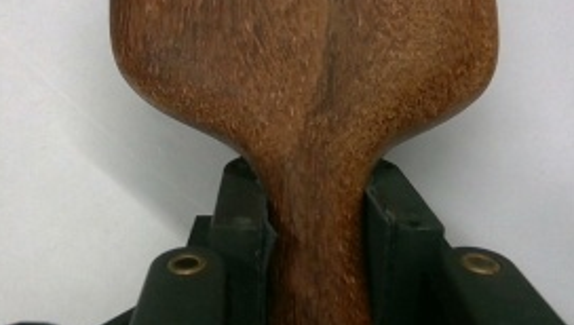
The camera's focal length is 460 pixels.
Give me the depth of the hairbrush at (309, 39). around 2.9 inches
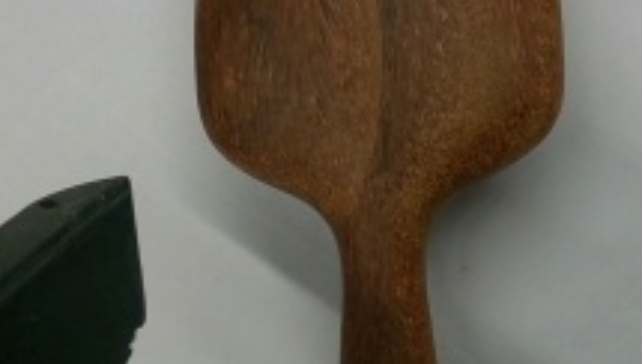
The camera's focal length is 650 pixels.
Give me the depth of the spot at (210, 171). around 6.9 inches
